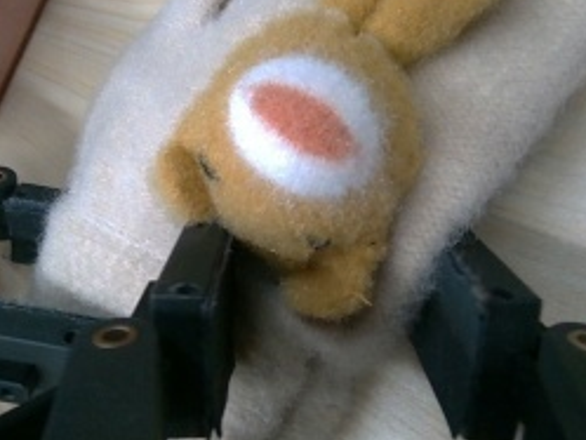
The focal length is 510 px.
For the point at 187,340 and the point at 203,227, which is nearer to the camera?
the point at 187,340

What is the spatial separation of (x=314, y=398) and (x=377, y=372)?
0.049 feet

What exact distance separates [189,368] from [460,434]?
0.04m

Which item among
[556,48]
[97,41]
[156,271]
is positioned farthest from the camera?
[97,41]

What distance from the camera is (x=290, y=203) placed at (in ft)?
0.29

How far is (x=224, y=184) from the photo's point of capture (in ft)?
0.30

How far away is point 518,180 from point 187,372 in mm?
76

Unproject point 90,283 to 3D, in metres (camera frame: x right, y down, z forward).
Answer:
(-0.051, 0.016, 0.125)

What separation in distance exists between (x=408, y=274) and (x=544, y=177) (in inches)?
1.64

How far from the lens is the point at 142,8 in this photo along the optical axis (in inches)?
7.02

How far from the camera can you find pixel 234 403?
4.39 inches

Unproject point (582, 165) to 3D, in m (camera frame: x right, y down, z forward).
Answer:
(0.056, -0.011, 0.101)

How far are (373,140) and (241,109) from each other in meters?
0.02

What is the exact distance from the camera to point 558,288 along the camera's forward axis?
99 millimetres

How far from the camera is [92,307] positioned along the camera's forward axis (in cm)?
12.5

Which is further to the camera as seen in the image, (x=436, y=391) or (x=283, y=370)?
(x=283, y=370)

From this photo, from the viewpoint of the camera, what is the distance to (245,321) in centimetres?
10.9

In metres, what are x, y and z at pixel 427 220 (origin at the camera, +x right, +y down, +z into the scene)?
(0.022, 0.000, 0.086)

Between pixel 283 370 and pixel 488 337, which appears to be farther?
pixel 283 370

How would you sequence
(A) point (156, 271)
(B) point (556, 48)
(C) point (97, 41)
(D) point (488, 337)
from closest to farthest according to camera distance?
(D) point (488, 337)
(B) point (556, 48)
(A) point (156, 271)
(C) point (97, 41)

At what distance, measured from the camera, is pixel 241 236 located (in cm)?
8.6

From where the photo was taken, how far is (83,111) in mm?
183

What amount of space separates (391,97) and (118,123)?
7.5 centimetres
